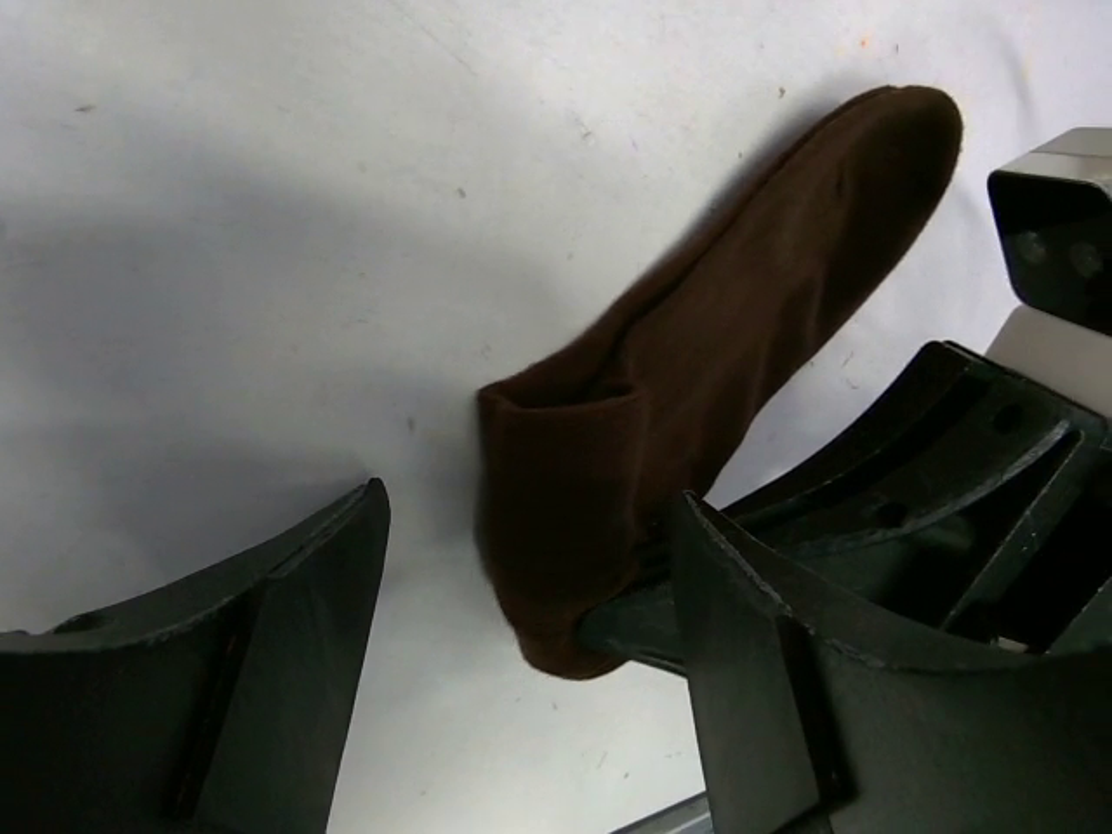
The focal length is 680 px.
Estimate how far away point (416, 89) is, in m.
0.127
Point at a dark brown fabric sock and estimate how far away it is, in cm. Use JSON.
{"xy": [635, 416], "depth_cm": 16.6}
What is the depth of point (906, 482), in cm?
16.1
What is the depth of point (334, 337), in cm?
13.4
